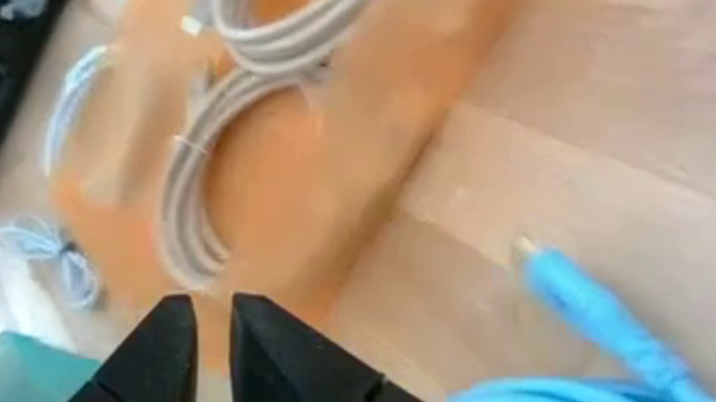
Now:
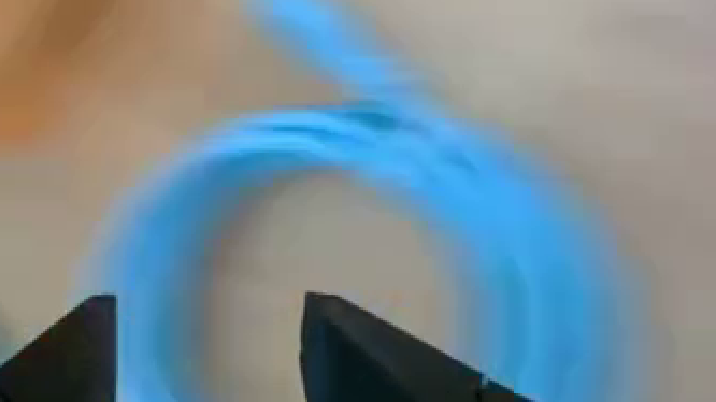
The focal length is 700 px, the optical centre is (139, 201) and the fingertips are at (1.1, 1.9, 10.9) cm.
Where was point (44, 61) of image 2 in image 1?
[318, 294]
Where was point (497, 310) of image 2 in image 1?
out of view
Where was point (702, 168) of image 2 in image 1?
out of view
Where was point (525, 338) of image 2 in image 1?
out of view
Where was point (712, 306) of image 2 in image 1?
out of view
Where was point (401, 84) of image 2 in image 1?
[673, 372]
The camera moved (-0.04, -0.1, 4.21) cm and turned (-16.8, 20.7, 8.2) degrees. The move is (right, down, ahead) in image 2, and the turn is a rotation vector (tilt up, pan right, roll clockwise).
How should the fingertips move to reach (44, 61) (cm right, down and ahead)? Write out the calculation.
In image 1: (318, 294)
Lens distortion: small, but there's too little parallax to triangulate reliably
Depth by eye ≈ 26.1 cm
Right of the camera = (x - centre x) * depth / focal length = (44 - 139) * 26.1 / 700 = -3.5 cm
Down from the camera = (y - centre y) * depth / focal length = (61 - 201) * 26.1 / 700 = -5.2 cm
From the fingertips = (right, down, depth) - fingertips = (-3.5, -5.2, 26.1) - (1.1, 1.9, 10.9) = (-4.6, -7.1, 15.2) cm
Between the fingers? no
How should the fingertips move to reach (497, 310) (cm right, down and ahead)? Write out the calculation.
In image 1: out of view, so can't triangulate
Depth by eye ≈ 17.6 cm
Right of the camera = (x - centre x) * depth / focal length = (497 - 139) * 17.6 / 700 = 9.0 cm
Down from the camera = (y - centre y) * depth / focal length = (310 - 201) * 17.6 / 700 = 2.7 cm
From the fingertips = (right, down, depth) - fingertips = (9.0, 2.7, 17.6) - (1.1, 1.9, 10.9) = (7.9, 0.8, 6.7) cm
Between the fingers? no
